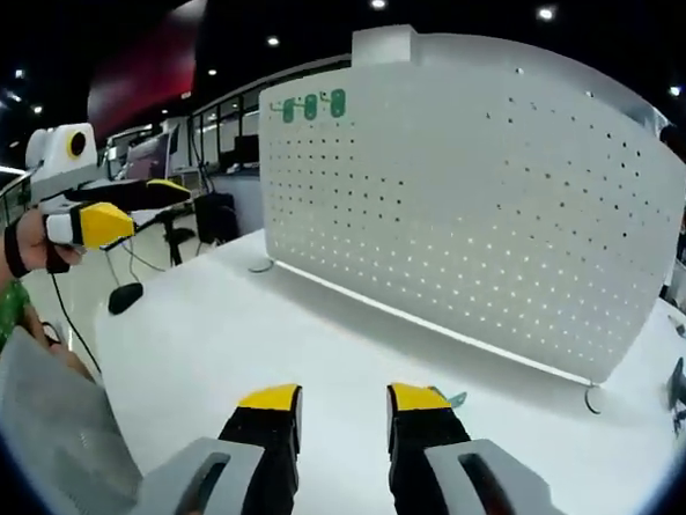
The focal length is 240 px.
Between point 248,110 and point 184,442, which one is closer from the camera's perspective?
point 184,442

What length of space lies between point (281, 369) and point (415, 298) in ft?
0.710

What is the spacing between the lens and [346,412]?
22.7 cm

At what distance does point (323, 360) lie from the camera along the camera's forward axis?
0.973 ft

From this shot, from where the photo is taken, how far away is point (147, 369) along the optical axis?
9.38 inches

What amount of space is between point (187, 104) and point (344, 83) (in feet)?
20.729

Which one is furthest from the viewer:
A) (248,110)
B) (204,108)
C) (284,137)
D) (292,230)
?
(204,108)

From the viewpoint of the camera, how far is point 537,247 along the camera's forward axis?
222 mm

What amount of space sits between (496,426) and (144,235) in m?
4.324

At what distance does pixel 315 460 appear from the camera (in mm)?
174

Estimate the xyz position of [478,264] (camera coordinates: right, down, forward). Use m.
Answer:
(0.172, 0.007, 0.278)

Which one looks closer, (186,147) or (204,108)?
(204,108)

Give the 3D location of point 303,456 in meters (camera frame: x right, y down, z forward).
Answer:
(-0.039, 0.191, 0.176)

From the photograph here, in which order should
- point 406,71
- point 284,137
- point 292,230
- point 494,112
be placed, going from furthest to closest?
point 292,230
point 284,137
point 406,71
point 494,112

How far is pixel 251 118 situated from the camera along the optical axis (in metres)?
4.056

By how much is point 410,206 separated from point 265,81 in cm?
490.0

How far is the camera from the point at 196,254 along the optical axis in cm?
233.6

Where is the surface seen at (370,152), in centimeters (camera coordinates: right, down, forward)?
(3.7, -14.4, 31.1)

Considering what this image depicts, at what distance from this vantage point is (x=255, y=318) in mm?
364

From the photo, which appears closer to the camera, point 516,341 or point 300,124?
point 516,341

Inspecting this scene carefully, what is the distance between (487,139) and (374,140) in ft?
0.485

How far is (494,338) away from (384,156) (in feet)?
0.980

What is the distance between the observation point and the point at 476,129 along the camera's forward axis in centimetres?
22.1
